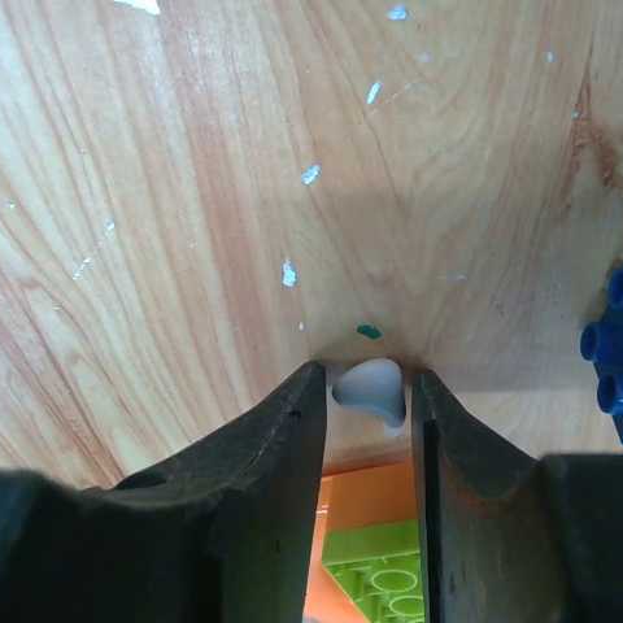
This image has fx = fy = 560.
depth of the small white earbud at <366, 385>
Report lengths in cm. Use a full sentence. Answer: The depth at the small white earbud at <366, 385> is 14.0 centimeters.
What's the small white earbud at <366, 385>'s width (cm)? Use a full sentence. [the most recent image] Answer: The small white earbud at <366, 385> has a width of 1.7 centimeters.
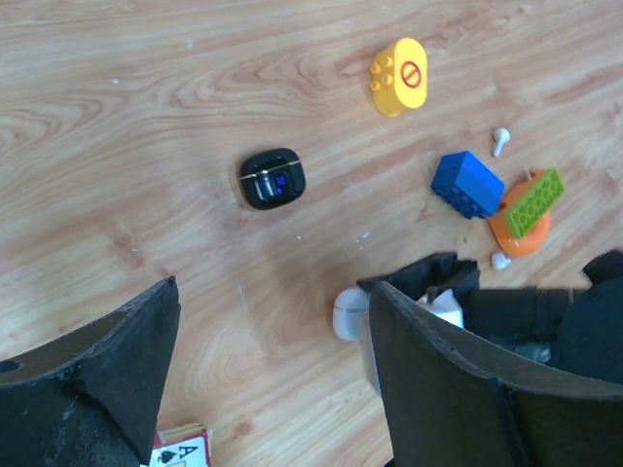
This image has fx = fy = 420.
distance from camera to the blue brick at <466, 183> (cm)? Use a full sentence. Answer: The camera is separated from the blue brick at <466, 183> by 40.6 centimeters.
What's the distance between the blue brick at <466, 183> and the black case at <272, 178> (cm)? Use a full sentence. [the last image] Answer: The segment joining the blue brick at <466, 183> and the black case at <272, 178> has a length of 20.5 centimeters.
